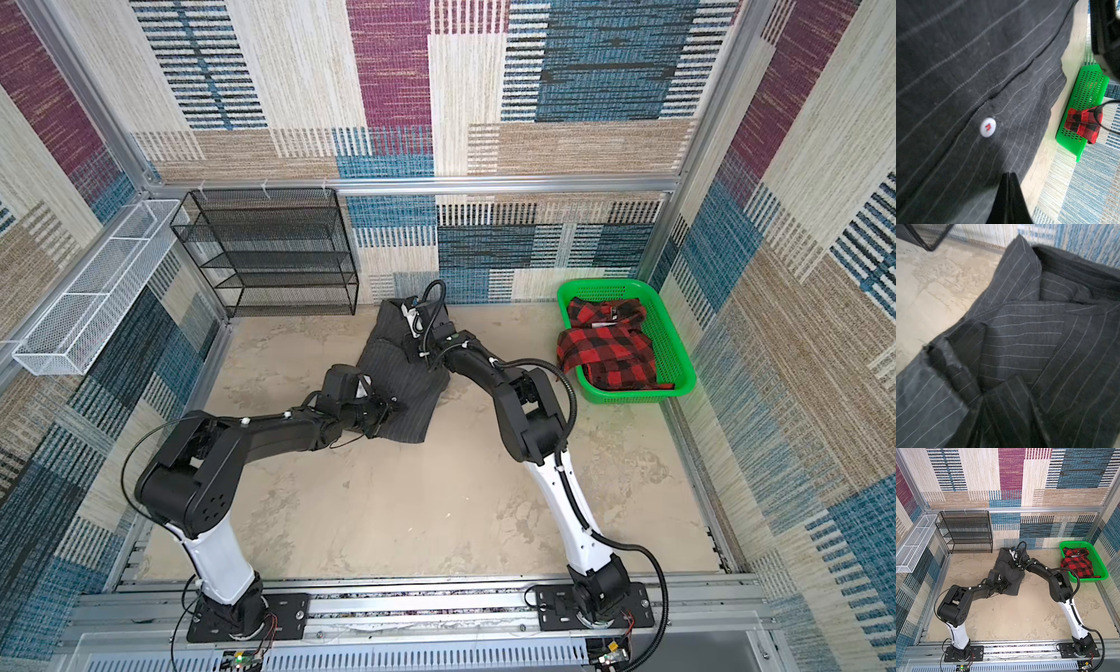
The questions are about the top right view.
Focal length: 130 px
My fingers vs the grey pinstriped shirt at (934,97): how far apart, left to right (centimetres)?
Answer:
Just about 2.9 centimetres left.
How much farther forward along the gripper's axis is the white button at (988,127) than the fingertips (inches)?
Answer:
0.3 inches forward.
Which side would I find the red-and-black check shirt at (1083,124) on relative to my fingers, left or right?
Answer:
That's right.
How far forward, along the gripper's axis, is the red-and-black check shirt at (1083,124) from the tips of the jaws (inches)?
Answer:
10.7 inches ahead.
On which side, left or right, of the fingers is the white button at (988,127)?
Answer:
Looks like left.
